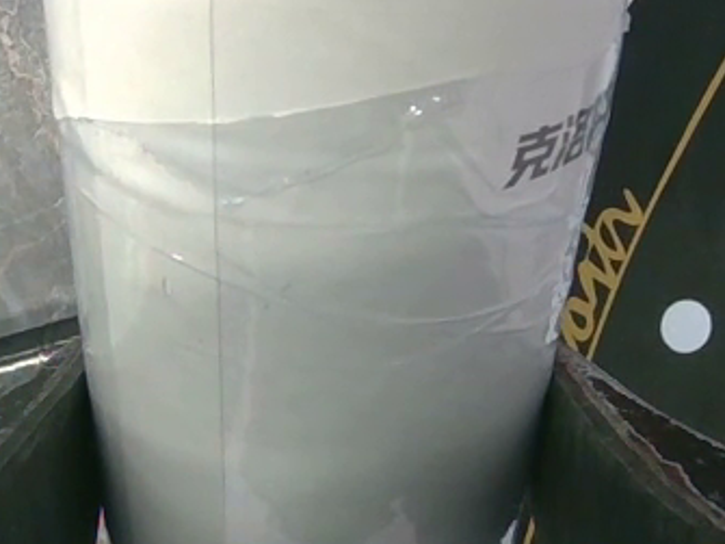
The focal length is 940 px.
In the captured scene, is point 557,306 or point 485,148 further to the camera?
point 557,306

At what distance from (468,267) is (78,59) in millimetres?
43

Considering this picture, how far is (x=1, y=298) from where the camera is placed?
0.33 metres

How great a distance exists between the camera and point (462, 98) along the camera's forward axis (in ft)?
0.27

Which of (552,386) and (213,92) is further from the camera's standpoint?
(552,386)

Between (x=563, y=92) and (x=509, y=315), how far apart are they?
26 mm

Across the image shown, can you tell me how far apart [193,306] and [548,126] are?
0.129 ft

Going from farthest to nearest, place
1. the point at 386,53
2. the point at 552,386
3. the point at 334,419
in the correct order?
1. the point at 552,386
2. the point at 334,419
3. the point at 386,53

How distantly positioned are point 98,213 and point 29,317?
25.9cm

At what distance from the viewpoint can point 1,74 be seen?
33.6 centimetres

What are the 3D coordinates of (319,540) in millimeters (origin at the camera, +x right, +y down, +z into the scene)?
(-5, 31, 111)

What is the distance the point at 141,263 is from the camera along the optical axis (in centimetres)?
9.5

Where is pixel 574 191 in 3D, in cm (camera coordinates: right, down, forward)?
(2.3, -0.9, 10.1)

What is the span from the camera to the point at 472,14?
79 millimetres

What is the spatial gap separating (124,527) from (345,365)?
4.7 centimetres

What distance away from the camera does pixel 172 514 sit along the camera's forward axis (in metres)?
0.11

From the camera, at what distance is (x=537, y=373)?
0.12m

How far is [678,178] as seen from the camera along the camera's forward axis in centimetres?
31.6

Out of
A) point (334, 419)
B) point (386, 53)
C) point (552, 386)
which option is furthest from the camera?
point (552, 386)

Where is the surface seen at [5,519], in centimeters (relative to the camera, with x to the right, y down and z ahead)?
(-3.5, 2.4, 9.1)

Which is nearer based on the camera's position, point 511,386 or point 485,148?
point 485,148

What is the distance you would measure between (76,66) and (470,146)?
0.04 metres

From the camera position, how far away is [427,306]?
0.312ft
